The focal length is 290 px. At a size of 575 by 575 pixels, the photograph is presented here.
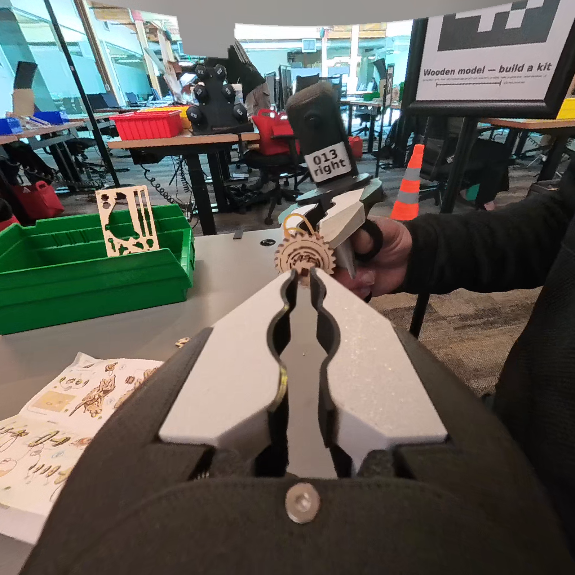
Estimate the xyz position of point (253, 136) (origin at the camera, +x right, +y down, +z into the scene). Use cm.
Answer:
(-16.8, -79.1, 158.6)

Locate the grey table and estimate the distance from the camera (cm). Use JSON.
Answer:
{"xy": [221, 255], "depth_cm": 63.4}

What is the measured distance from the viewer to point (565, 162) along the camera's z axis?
304.4 cm

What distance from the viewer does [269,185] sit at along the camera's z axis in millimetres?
3352

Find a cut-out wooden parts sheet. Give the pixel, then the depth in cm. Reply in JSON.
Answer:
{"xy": [128, 225], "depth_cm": 59.8}

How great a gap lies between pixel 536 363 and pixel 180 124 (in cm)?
202.3

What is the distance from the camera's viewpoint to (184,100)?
2081mm

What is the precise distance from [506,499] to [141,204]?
65.7 cm

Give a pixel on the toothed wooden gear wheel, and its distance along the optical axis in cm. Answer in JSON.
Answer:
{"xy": [304, 259], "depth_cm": 15.9}

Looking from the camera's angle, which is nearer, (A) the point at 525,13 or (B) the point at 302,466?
(B) the point at 302,466

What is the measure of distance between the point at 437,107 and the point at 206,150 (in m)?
1.361

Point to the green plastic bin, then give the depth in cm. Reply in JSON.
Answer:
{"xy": [71, 284], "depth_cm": 43.2}

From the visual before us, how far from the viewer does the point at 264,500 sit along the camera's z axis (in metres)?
0.048

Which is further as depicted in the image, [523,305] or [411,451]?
[523,305]

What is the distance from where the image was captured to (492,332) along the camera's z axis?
131.0cm

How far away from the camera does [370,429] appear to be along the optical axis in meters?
0.062

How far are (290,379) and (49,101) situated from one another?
7.080m

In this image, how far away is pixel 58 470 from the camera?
0.830ft

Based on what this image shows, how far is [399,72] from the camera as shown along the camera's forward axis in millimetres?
4236

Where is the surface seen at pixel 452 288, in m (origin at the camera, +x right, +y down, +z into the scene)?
(0.197, 0.002, 0.332)

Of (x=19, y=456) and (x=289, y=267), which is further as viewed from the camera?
(x=19, y=456)

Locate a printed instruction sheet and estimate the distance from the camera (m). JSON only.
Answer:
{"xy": [34, 442], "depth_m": 0.289}
